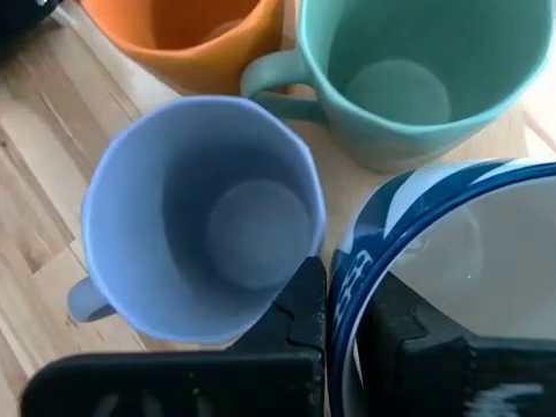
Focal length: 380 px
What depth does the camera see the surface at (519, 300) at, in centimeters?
About 11.7 cm
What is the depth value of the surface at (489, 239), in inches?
About 4.5 in
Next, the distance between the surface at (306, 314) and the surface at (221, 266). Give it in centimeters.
About 15.4 cm
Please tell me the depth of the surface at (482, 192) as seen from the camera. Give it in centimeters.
About 7.2 cm
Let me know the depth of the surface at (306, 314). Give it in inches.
About 2.8 in
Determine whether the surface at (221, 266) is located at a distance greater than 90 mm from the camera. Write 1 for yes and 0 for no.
1
